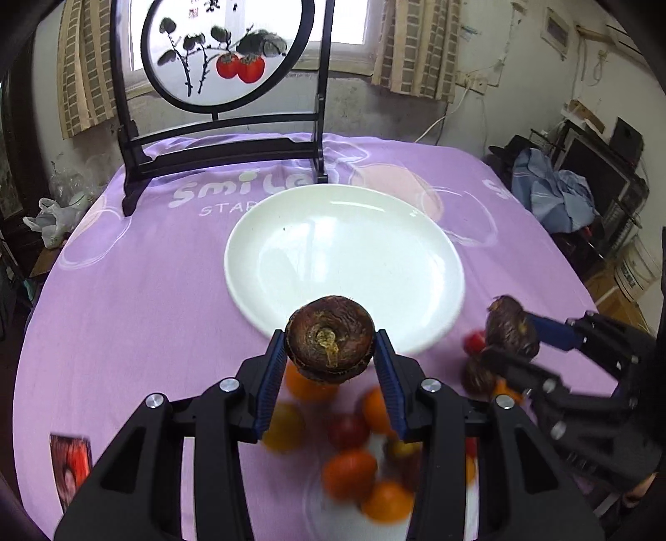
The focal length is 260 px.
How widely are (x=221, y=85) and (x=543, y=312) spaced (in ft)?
1.859

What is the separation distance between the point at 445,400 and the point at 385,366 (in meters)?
0.030

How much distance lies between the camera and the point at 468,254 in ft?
1.038

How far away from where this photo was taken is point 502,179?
956 mm

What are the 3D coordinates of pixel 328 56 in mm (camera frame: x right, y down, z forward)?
(-1, -320, 276)

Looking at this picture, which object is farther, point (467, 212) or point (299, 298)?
point (467, 212)

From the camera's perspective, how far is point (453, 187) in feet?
1.385

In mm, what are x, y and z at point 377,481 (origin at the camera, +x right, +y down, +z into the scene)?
(35, 151, 139)

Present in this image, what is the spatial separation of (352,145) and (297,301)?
39.0cm

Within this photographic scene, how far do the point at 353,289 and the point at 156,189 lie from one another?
1.306 feet

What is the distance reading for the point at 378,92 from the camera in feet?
2.743

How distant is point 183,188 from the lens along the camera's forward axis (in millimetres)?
366

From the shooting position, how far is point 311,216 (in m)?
0.328

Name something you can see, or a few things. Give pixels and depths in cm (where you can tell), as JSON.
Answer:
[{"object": "white plate", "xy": [345, 257], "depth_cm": 29.2}, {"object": "wrinkled dark brown fruit", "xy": [329, 337], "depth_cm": 10.8}, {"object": "phone", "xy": [70, 465]}, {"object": "round painted screen", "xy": [217, 55]}]

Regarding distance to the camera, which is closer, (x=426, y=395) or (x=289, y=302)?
(x=426, y=395)

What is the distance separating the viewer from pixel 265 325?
19.4 centimetres

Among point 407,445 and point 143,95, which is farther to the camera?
point 143,95

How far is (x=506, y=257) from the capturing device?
12.57 inches
